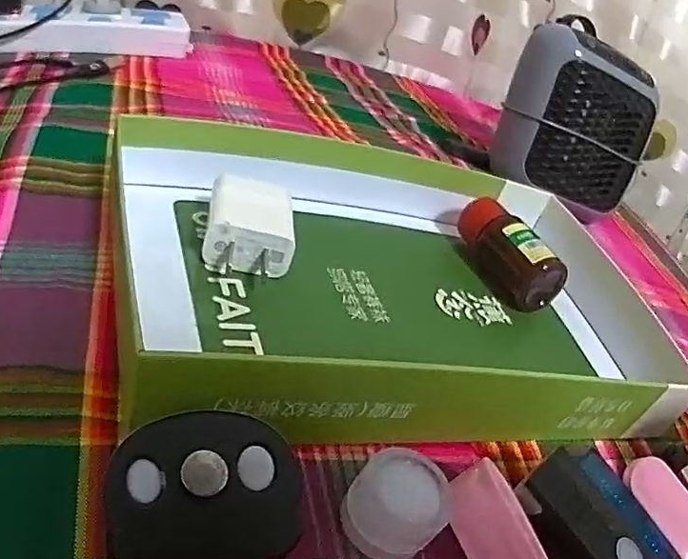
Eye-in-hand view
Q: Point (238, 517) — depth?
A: 11.9 cm
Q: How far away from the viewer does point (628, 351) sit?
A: 26.9 cm
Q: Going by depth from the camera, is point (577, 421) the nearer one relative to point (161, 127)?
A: yes
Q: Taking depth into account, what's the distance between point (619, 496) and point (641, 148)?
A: 30.2 cm
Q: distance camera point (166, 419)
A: 13.0 cm
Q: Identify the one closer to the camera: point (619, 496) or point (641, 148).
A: point (619, 496)
